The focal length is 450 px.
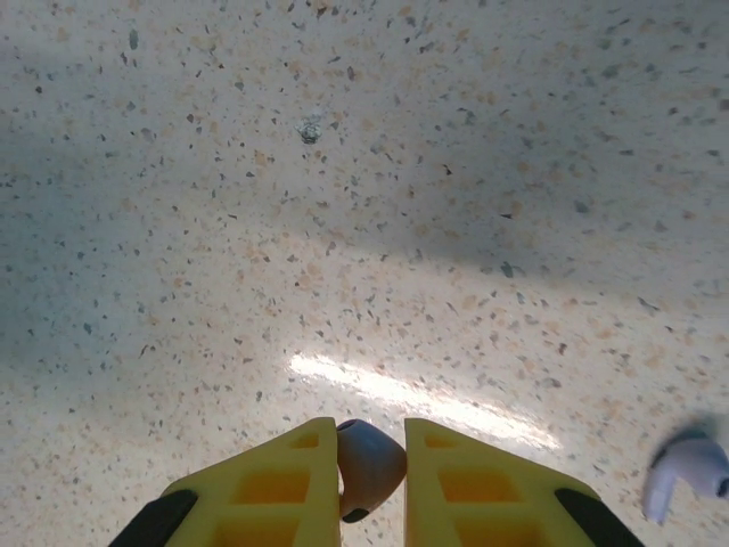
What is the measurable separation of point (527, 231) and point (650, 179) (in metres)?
0.034

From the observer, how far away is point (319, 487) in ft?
0.211

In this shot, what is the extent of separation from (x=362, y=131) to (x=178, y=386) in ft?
0.380

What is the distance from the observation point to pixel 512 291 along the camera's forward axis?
134 mm

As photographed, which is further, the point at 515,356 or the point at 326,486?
the point at 515,356

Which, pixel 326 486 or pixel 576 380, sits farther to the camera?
pixel 576 380

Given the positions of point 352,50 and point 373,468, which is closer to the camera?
point 373,468

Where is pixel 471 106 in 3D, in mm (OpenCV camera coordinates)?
(29, -48, 124)

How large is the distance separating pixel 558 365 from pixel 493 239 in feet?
0.144

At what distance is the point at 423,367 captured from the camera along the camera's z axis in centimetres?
14.6

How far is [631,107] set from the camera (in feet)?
0.380

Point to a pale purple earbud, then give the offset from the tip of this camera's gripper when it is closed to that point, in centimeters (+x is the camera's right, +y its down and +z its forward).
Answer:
(370, 465), offset (-0.1, 0.1, -0.9)

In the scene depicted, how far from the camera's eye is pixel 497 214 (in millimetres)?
129

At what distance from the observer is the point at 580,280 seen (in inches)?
5.07

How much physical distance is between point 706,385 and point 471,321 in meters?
0.070

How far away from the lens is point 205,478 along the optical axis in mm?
67

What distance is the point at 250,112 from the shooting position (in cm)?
13.7

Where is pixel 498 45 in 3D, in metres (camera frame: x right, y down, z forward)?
(0.035, -0.063, 0.119)
